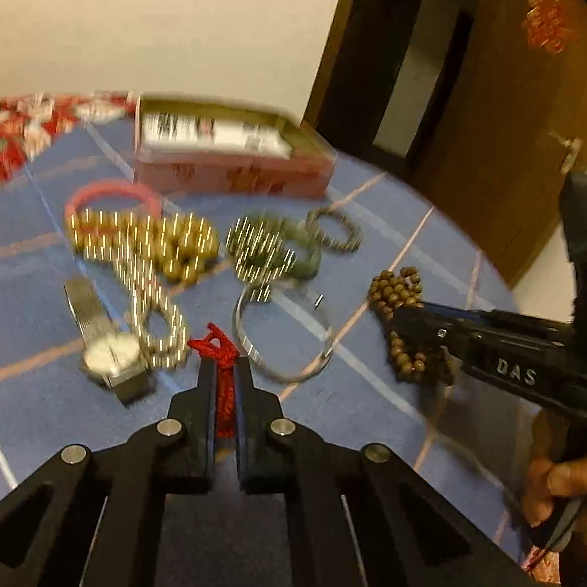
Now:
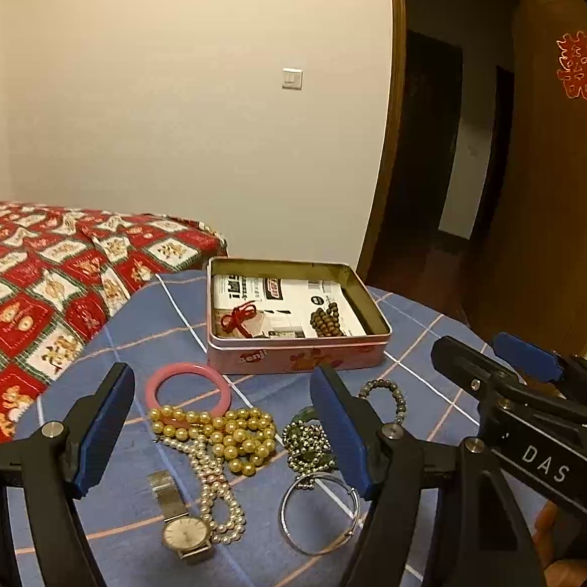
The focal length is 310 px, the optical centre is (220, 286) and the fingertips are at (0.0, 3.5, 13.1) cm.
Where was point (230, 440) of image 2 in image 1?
[162, 240]
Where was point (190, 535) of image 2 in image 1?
[118, 352]
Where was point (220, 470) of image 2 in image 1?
[153, 278]
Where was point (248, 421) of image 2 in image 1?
[183, 225]
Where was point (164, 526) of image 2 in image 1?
[84, 347]
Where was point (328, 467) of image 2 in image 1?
[284, 273]
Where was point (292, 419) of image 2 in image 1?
[234, 225]
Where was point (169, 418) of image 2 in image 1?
[90, 225]
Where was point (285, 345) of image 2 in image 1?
[220, 159]
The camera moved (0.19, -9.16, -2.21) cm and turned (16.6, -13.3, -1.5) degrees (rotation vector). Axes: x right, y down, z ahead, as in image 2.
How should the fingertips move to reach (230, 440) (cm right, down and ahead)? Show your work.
Match in image 1: (162, 240)
Lens distortion: too large to triangulate
Depth by eye ≈ 21.6 cm
Right of the camera ≈ 0.7 cm
Down from the camera ≈ 11.8 cm
Offset = (right, down, depth) − fingertips = (0.7, 11.8, 21.6) − (0.0, 3.5, 13.1) = (0.7, 8.3, 8.5) cm
Between the fingers? no
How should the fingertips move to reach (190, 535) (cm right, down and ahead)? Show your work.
Match in image 1: (118, 352)
Lens distortion: too large to triangulate
Depth by eye ≈ 15.1 cm
Right of the camera ≈ -2.0 cm
Down from the camera ≈ 16.0 cm
Offset = (right, down, depth) − fingertips = (-2.0, 16.0, 15.1) − (0.0, 3.5, 13.1) = (-2.0, 12.5, 2.0) cm
Between the fingers? no
